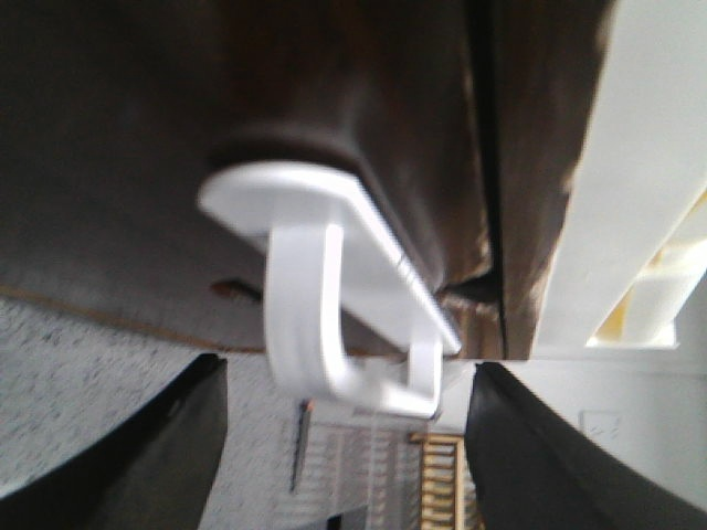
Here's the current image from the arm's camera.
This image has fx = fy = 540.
Weighing the surface at [207, 148] against the surface at [436, 335] for camera distance, the nearer is the surface at [207, 148].
From the camera's viewpoint, the farther of the surface at [108, 275] and the surface at [160, 201] is the surface at [108, 275].
In camera coordinates, the surface at [528, 161] has a depth of 9.6 centimeters.
The scene depth at the surface at [286, 285] is 9.8 centimeters.
The camera is separated from the surface at [679, 21] by 7.2 centimeters.
